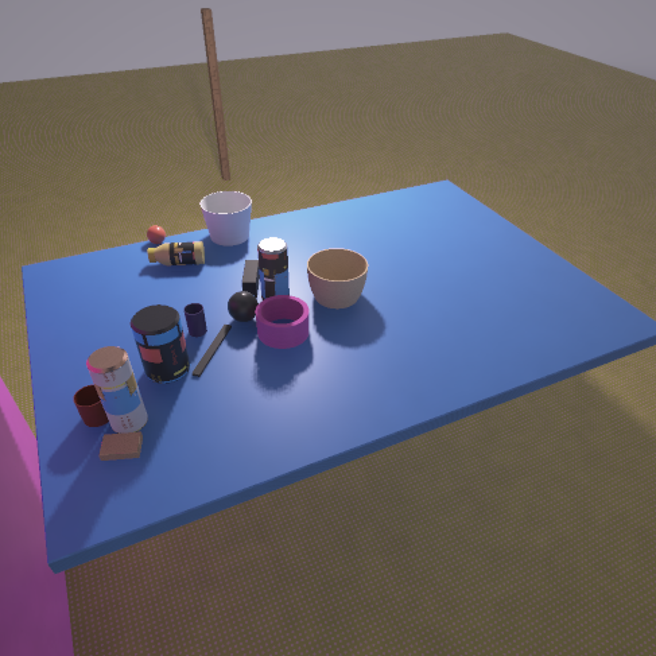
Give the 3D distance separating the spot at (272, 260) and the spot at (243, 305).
0.10 m
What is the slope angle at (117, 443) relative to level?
0 degrees
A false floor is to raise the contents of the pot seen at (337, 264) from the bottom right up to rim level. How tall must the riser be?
0.07 m
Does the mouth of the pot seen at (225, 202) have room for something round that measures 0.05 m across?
yes
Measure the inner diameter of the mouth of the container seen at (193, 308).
0.03 m
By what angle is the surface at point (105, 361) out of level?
2 degrees
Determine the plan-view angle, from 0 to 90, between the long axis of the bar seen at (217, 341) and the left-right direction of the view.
75 degrees
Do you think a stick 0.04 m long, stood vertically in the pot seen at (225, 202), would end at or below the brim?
yes
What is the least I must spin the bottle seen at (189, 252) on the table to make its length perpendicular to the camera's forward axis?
6 degrees
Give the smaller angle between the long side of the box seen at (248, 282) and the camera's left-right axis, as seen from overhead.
89 degrees
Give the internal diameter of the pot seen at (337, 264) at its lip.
0.11 m
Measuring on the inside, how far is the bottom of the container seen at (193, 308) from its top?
0.05 m
